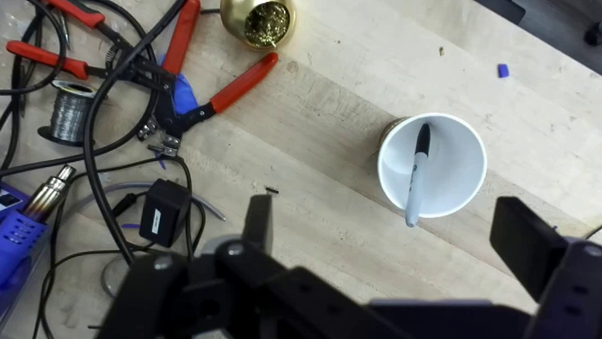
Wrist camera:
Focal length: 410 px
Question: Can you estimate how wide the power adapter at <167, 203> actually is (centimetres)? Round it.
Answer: 4 cm.

